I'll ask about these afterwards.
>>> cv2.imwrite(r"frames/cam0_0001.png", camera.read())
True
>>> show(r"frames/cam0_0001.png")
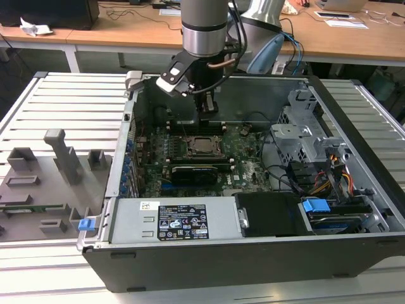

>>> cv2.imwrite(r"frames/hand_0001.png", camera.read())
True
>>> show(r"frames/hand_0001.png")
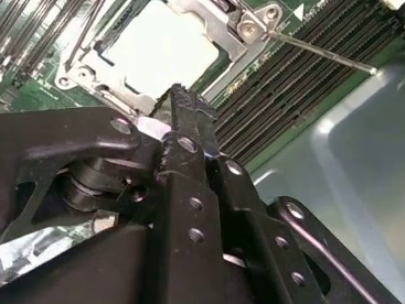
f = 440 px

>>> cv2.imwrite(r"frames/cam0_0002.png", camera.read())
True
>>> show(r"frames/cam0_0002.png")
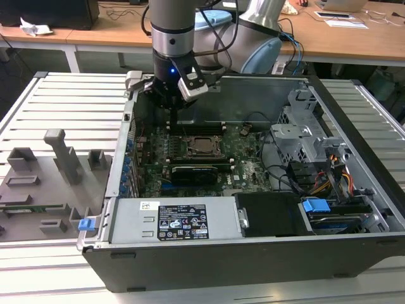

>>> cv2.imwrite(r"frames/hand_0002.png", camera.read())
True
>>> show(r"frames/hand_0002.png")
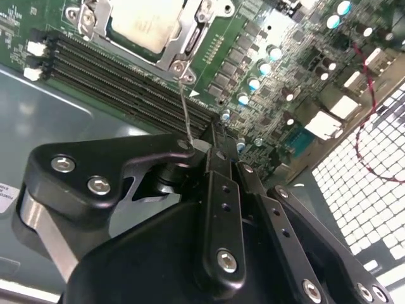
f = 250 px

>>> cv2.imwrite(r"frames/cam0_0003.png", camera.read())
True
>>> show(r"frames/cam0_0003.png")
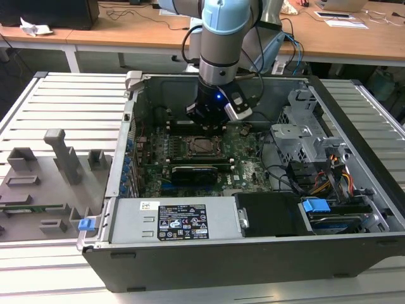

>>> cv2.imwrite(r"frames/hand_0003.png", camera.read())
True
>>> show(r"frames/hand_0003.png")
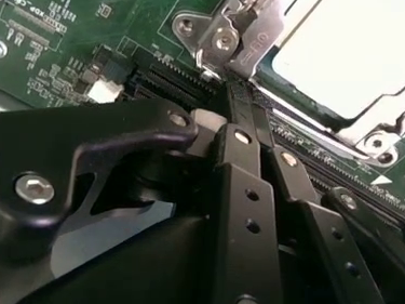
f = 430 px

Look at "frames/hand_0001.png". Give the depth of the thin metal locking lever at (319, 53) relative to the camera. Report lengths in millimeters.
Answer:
222
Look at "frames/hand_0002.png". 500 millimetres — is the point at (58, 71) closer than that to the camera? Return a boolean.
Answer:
True
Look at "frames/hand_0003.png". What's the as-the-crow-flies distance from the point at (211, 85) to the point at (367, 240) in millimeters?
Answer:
77
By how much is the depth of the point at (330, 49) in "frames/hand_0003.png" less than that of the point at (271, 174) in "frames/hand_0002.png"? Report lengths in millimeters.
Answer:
97
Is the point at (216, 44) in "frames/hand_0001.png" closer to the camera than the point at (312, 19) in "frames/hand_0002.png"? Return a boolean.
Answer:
False
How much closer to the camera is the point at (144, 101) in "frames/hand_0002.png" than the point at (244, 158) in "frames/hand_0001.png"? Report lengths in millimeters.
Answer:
47
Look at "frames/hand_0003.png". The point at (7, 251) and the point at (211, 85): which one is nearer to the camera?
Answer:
point at (7, 251)
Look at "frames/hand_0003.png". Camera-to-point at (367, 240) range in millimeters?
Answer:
106
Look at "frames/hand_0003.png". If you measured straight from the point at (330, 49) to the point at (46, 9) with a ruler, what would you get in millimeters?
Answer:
95
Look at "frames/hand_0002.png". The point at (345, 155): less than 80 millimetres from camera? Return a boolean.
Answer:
False
